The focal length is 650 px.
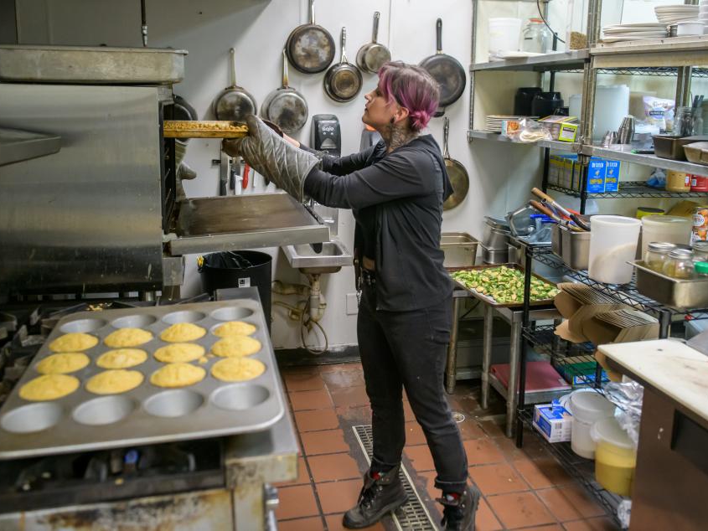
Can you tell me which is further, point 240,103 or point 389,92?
point 240,103

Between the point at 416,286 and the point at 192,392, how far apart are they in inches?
42.0

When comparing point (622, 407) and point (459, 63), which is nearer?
point (622, 407)

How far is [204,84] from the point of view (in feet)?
11.8

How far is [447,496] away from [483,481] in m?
0.49

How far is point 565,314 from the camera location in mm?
2966

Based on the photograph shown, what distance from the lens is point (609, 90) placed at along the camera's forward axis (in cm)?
296

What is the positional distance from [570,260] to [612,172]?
0.87 meters

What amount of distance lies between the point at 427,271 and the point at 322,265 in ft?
4.16

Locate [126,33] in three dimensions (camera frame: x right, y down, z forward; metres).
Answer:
(-1.21, -1.23, 3.45)

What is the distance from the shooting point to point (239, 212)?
97.8 inches

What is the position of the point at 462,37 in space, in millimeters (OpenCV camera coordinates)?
(645, -1352, 3868)

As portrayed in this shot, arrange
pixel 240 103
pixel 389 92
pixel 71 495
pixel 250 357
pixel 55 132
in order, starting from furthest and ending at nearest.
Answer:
pixel 240 103
pixel 389 92
pixel 55 132
pixel 250 357
pixel 71 495

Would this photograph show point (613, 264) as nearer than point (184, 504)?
No

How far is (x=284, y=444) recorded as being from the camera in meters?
1.31

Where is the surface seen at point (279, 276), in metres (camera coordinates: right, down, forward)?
(-0.46, 0.07, 3.99)

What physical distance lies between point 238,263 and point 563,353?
185 centimetres

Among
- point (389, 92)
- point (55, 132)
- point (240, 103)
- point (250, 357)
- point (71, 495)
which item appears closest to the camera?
point (71, 495)

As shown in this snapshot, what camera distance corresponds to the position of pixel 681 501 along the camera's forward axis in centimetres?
192

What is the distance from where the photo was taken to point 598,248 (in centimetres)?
259

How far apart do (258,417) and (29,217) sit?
1.11m

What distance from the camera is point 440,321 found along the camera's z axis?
7.74 ft

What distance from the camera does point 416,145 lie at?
7.50ft
